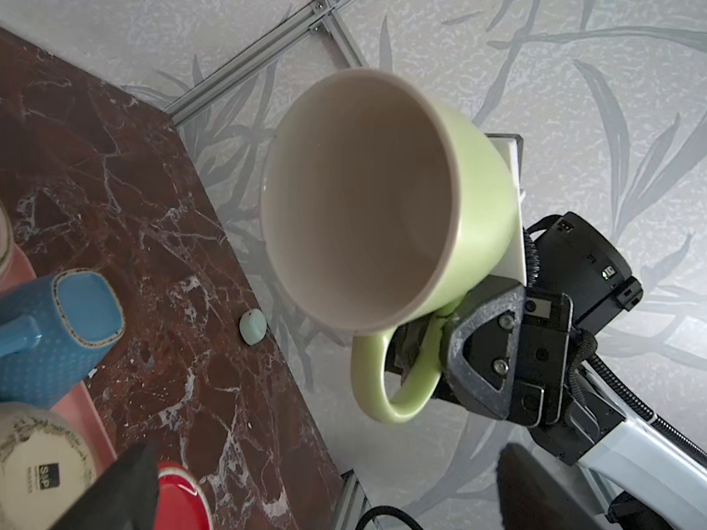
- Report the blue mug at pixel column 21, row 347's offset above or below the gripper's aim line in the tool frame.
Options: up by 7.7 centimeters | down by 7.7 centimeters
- down by 7.7 centimeters
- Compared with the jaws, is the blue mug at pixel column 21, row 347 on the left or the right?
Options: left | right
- left
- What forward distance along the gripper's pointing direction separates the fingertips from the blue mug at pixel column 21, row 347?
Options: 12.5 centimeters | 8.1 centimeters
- 12.5 centimeters
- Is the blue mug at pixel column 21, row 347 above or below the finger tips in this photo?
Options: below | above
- above
